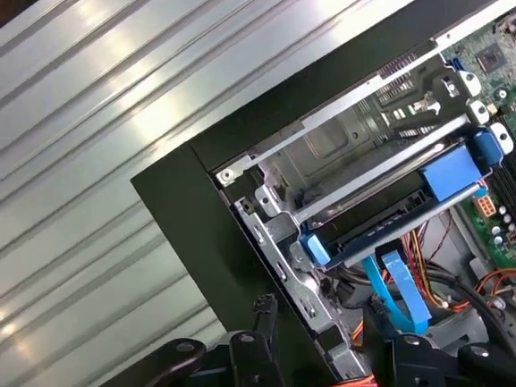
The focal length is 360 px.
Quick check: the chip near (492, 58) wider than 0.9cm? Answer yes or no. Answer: yes
